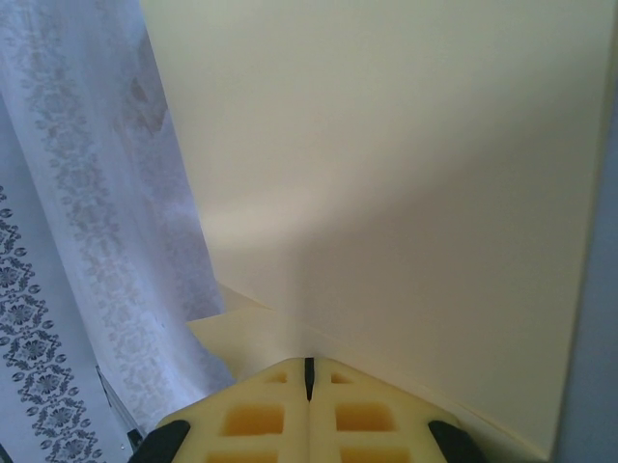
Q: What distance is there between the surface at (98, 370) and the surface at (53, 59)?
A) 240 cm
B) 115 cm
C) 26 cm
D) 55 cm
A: D
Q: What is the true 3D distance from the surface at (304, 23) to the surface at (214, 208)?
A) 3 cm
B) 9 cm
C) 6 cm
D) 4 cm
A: C
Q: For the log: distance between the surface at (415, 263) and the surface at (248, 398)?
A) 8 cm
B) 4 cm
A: B
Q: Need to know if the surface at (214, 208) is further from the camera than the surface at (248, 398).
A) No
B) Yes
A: B
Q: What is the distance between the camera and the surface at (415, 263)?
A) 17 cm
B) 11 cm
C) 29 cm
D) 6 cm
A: D
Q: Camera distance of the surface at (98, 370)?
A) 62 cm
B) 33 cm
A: A
